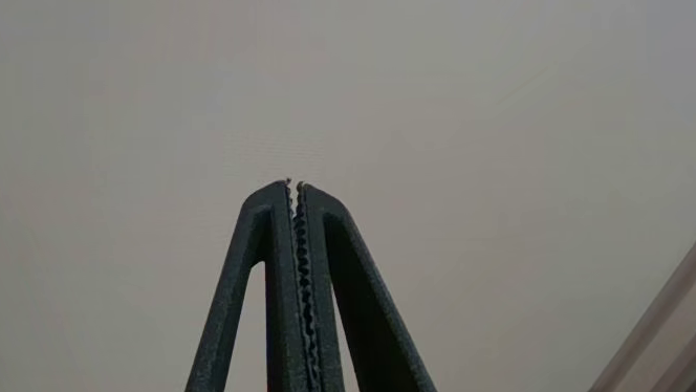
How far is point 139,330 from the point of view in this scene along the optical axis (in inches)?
22.91

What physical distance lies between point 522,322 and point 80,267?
1.293ft

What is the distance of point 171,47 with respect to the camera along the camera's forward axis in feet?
1.465

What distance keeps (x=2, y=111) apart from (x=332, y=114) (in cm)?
23.6

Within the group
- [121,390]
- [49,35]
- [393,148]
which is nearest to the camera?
[49,35]

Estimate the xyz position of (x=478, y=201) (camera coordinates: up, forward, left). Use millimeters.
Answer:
(-6, 553, -97)

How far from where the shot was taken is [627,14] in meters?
0.483

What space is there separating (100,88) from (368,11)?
0.189 meters

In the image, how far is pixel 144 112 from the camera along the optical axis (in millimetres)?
469

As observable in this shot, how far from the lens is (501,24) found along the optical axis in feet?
1.557

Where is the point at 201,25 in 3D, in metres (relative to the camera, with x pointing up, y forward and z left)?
(0.112, 0.442, 0.098)

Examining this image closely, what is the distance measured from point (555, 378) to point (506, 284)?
0.473ft

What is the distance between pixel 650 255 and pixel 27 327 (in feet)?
1.765

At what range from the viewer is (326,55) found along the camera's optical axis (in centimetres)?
46.7

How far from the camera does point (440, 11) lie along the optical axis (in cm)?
46.3

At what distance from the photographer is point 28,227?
1.658 ft

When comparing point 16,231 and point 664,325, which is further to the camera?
point 664,325

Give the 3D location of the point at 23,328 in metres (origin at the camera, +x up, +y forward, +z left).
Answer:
(-0.119, 0.563, 0.293)

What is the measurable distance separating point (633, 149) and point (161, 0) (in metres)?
0.358

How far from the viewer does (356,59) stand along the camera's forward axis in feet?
1.550

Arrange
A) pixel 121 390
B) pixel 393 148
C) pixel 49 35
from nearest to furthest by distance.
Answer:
pixel 49 35
pixel 393 148
pixel 121 390
